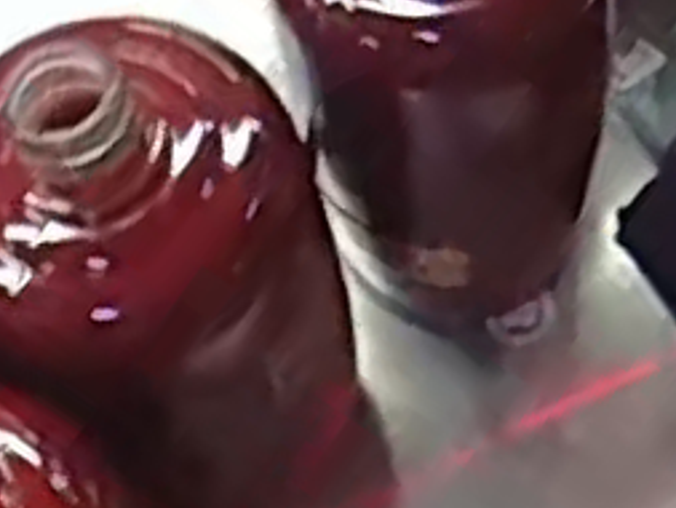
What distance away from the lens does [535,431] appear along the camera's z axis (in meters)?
0.475

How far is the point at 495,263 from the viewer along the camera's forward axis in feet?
1.580

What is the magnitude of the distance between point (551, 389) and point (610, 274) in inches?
1.60

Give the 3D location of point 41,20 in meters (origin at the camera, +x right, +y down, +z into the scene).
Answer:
(-0.098, -0.078, 0.541)

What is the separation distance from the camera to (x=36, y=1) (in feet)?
1.778

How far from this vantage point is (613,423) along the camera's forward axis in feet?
1.554

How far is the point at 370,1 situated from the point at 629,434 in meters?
0.186

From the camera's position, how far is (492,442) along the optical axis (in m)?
0.474

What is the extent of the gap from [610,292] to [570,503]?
0.066 m

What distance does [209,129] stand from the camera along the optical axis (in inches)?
13.40

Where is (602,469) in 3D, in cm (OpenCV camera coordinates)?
(7.8, 6.4, 47.1)

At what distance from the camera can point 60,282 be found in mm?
332

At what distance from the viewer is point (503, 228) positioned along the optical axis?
0.476m

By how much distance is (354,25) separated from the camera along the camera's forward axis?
349 millimetres

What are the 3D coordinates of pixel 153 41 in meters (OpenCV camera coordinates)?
(-0.039, -0.045, 0.342)
